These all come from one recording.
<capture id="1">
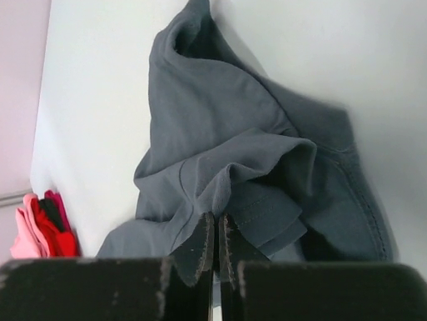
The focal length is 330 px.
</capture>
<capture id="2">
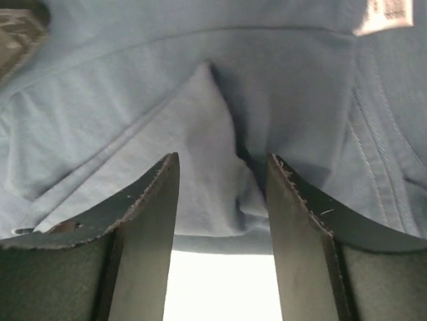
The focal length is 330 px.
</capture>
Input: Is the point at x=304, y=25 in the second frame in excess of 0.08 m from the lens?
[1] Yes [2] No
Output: 1
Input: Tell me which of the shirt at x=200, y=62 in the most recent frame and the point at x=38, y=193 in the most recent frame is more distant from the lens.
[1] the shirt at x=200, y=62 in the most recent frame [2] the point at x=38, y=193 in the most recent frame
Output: 2
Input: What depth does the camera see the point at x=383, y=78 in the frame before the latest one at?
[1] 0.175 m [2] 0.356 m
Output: 1
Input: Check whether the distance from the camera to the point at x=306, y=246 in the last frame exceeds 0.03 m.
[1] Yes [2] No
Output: 1
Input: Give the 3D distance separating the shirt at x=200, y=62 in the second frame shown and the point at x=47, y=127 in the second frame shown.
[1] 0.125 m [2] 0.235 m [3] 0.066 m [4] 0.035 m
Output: 1
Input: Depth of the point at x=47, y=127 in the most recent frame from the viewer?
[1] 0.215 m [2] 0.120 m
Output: 1
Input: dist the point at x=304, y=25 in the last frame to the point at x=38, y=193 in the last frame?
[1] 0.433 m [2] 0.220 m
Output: 2
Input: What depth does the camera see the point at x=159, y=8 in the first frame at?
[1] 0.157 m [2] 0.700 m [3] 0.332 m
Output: 3
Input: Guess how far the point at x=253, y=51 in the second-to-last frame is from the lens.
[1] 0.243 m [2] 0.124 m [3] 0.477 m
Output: 1
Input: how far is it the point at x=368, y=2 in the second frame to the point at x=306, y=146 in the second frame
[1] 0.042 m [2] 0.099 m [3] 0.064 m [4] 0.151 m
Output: 3
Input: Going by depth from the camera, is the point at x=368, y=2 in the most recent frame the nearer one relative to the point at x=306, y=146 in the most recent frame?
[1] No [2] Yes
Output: 2
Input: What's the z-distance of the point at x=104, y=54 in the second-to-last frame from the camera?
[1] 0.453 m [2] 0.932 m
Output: 1
